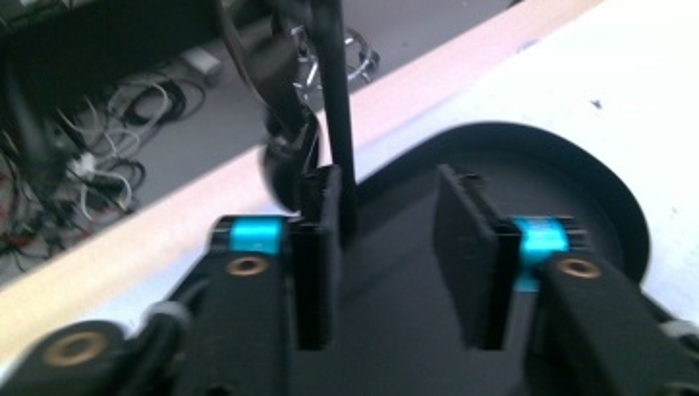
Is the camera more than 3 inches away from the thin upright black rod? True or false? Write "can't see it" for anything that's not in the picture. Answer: True
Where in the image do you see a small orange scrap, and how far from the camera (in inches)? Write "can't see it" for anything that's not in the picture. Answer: can't see it
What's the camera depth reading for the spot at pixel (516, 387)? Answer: About 8.6 inches
